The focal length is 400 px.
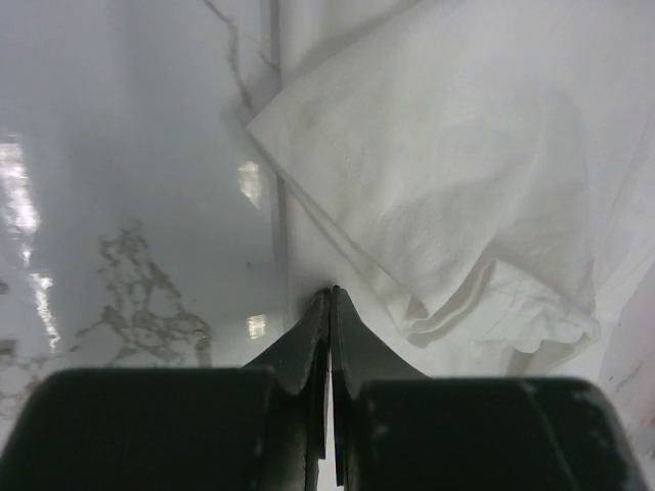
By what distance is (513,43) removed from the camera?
13.9 centimetres

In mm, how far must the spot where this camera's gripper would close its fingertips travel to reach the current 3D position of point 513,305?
96

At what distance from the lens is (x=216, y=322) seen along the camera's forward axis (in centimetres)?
13.3

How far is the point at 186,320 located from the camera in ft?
0.418

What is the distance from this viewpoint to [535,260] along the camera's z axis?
0.630 feet

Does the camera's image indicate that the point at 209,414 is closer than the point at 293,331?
Yes

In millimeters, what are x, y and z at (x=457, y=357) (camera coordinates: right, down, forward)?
(61, 54, 196)

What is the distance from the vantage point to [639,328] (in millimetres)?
297

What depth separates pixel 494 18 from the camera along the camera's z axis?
0.132 m

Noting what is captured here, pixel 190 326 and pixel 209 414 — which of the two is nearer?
pixel 209 414

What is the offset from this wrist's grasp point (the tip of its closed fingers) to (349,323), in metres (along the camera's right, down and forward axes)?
(0.006, 0.001, -0.045)

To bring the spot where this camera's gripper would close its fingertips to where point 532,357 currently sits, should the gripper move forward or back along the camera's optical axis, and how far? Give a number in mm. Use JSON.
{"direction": "forward", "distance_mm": 78}

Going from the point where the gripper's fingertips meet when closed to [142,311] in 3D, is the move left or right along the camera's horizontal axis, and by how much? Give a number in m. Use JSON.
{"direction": "left", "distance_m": 0.056}

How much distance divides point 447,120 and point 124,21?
0.100 m

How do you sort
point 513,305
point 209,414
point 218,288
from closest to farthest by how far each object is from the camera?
point 209,414
point 218,288
point 513,305

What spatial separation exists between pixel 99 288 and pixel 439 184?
116 millimetres

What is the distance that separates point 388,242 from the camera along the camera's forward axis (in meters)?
0.147

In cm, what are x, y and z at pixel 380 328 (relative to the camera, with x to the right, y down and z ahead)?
(1.9, 3.4, 16.6)

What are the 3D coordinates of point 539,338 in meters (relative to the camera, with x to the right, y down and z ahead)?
(0.111, 0.049, 0.213)

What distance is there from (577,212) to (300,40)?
16.1cm

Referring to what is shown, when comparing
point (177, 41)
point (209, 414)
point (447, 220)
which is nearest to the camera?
point (209, 414)

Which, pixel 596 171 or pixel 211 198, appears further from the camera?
pixel 596 171

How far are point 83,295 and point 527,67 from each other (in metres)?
0.166

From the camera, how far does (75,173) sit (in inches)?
3.85

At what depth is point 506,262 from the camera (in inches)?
7.02

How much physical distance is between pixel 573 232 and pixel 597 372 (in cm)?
15.9

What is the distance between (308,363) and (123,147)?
0.071 m
